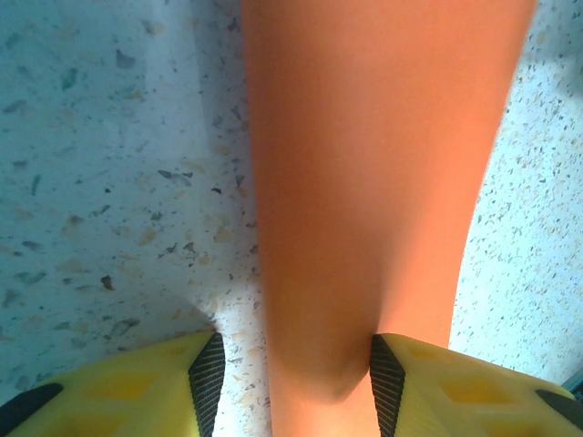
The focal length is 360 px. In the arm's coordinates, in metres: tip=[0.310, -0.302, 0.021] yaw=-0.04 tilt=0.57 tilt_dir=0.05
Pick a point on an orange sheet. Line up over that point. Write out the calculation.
Orange sheet: pixel (377, 97)
Where the gripper would land: (296, 348)
Offset right in the picture ≈ 0.017 m
Offset up in the picture ≈ 0.062 m
Picture right, in the arm's axes = (cos(yaw), sin(yaw)) = (cos(-0.04), sin(-0.04)) = (0.999, -0.040)
Picture up, in the arm's axes = (-sin(yaw), cos(yaw)) = (0.040, 0.999)
Move = offset right × picture right + offset up × picture up = 0.017 × (0.999, -0.040) + 0.062 × (0.040, 0.999) = (0.019, 0.061) m
Goal = tip + move = (0.310, -0.302) + (0.019, 0.061) = (0.329, -0.241) m
Distance to move = √(0.019² + 0.061²) = 0.064 m
Lined up already (within 0.02 m)? 0.064 ≥ 0.02, so no
